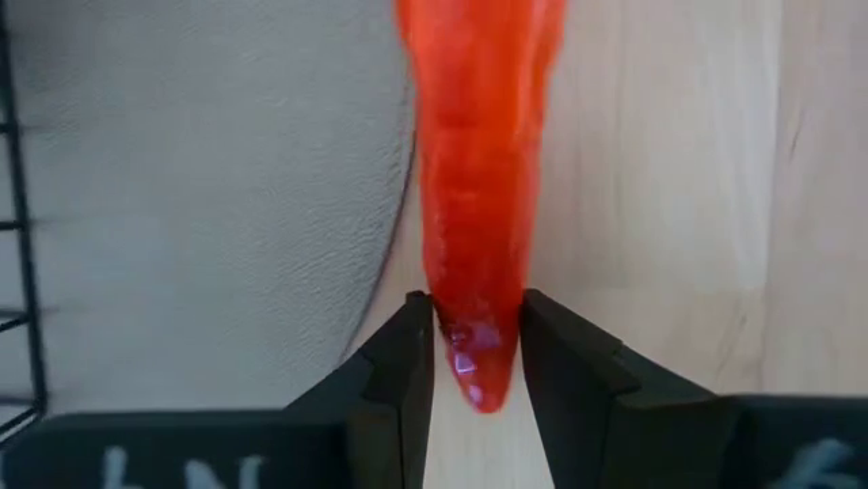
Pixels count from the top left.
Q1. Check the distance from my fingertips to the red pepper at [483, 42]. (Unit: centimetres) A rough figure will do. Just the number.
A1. 6

